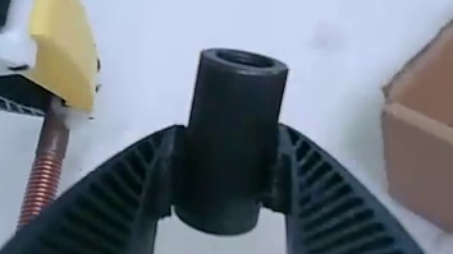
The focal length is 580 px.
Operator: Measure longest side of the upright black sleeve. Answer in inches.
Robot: 1.5
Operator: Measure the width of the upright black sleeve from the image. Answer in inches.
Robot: 0.8
